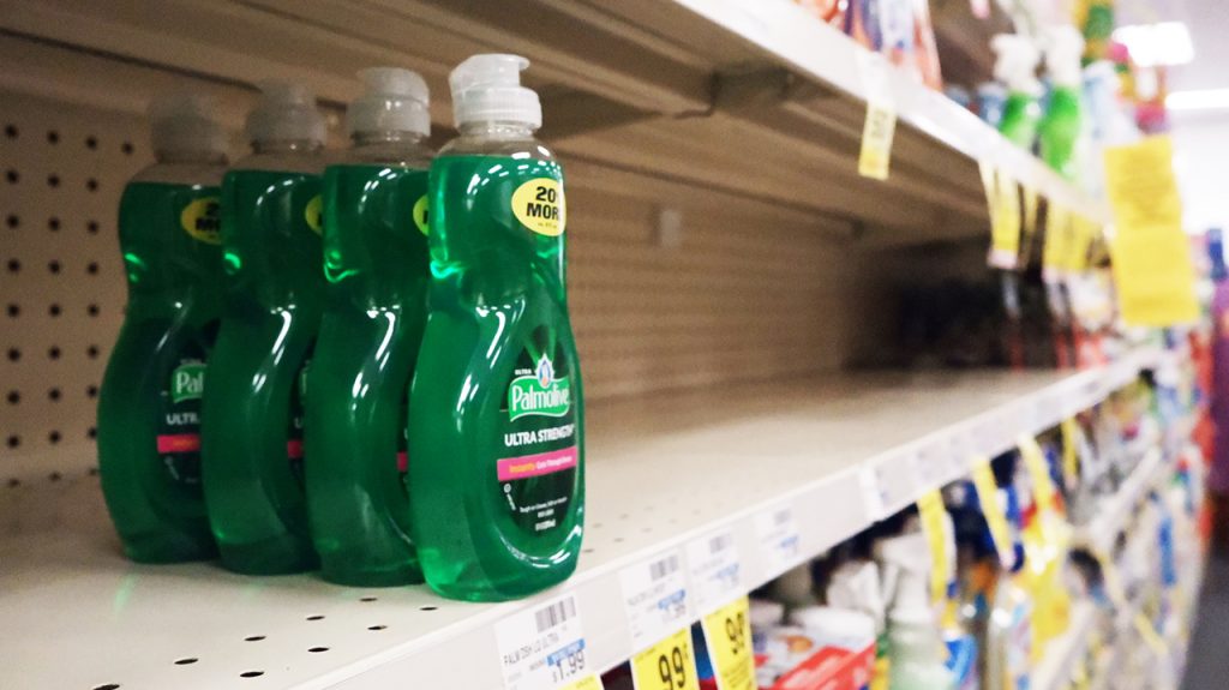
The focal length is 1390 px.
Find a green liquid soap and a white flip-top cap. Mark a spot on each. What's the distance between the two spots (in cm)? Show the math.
Green liquid soap: pixel (366, 372), depth ≈ 50.6 cm
White flip-top cap: pixel (493, 91), depth ≈ 49.4 cm
Offset in the image plane ≈ 11.1 cm
Depth offset = 50.6 - 49.4 = 1.2 cm
Distance = √(offset in the image plane² + depth offset²) = √(11.1² + 1.2²) = 11.2 cm
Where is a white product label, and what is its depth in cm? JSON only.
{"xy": [655, 598], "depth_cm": 55.8}
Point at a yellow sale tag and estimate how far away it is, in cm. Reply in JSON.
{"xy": [1149, 234], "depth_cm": 165.0}
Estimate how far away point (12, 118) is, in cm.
67.8
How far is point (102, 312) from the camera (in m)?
0.723
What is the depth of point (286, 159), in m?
0.553
